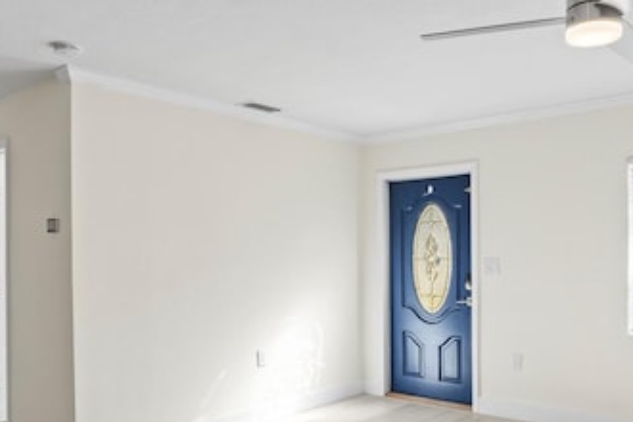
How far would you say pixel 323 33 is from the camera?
3.25m

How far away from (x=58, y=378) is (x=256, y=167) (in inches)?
83.0

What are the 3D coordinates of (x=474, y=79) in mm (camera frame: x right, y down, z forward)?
(1008, -825, 4088)

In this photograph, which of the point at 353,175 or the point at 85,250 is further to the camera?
the point at 353,175

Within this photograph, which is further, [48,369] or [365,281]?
[365,281]

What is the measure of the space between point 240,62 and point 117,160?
41.8 inches

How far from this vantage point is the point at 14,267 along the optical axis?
4380 millimetres

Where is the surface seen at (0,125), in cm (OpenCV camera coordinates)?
(-220, -58, 462)

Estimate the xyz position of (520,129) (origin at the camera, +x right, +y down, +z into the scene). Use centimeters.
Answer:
(162, -63, 504)

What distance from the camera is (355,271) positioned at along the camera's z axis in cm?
602

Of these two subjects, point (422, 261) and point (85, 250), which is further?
point (422, 261)

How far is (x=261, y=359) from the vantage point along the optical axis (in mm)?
4966

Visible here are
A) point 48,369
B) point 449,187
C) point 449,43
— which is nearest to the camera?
point 449,43

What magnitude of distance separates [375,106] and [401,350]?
2351mm

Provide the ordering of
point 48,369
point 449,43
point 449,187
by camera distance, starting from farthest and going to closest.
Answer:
point 449,187
point 48,369
point 449,43

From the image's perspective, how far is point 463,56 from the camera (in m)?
3.62

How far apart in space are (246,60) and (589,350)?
10.4 feet

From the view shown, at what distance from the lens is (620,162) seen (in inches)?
177

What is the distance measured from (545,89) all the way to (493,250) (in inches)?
55.3

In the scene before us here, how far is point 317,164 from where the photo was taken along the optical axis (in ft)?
18.6

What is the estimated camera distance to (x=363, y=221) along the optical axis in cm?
608

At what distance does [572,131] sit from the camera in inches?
187

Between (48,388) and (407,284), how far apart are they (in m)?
3.12
